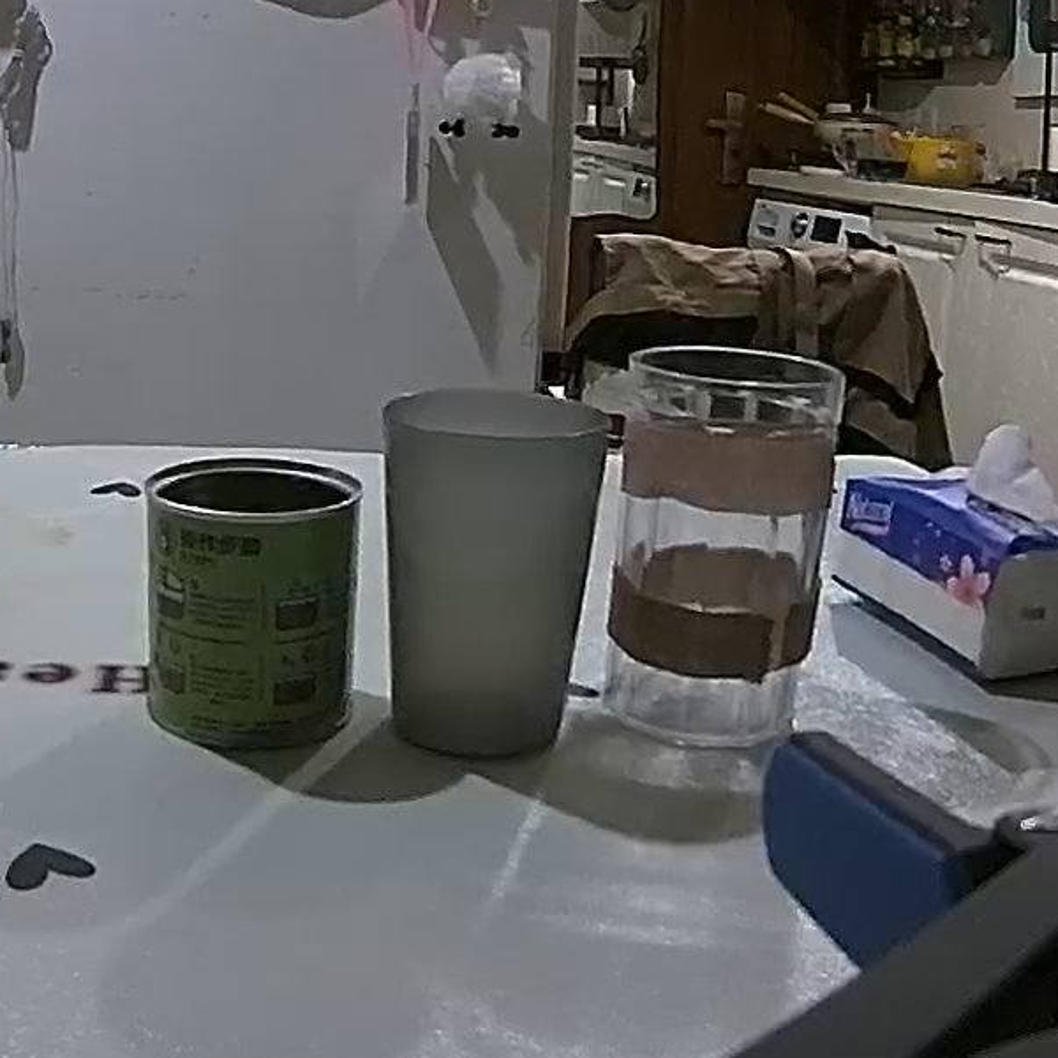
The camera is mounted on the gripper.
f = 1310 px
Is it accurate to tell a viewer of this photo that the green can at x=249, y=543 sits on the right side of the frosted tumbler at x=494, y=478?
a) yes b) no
b
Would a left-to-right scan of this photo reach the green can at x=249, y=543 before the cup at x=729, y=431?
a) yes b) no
a
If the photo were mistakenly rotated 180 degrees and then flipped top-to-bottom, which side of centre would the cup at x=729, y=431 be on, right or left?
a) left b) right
a
